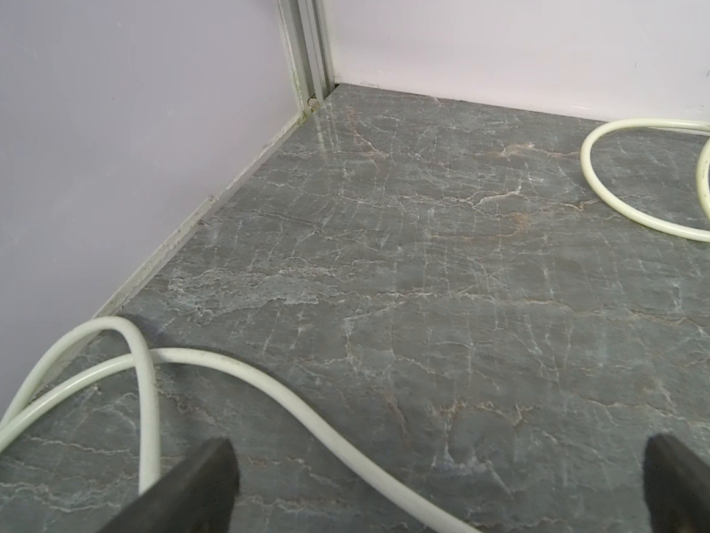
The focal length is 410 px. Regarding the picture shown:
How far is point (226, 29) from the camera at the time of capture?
0.372 metres

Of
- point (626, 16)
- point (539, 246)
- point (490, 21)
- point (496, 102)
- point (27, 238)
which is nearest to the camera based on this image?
point (539, 246)

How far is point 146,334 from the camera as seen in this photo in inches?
10.58

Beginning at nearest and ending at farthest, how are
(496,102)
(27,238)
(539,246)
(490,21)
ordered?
1. (539,246)
2. (27,238)
3. (490,21)
4. (496,102)

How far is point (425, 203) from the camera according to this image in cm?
30.9

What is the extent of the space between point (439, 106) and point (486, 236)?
18.1 centimetres

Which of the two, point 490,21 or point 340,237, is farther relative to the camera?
point 490,21

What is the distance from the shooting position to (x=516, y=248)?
10.51 inches

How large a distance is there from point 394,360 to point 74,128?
0.245 meters

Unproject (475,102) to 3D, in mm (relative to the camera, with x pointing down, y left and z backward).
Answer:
(-166, -131, -418)

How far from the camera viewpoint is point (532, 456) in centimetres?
18.6

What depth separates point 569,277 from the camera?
0.802 feet

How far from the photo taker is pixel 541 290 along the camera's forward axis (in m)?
0.242

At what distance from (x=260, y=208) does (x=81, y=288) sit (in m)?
0.122

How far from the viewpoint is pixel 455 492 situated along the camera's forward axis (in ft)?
0.606

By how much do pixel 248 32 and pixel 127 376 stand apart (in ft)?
0.970

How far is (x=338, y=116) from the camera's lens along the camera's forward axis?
409 mm

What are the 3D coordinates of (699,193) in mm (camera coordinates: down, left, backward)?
(-44, -228, -233)

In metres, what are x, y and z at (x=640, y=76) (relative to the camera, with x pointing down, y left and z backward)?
(-0.166, -0.267, -0.331)

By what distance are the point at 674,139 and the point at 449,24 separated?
23.5cm

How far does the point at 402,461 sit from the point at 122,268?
0.247 meters

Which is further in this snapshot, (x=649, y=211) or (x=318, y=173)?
(x=318, y=173)
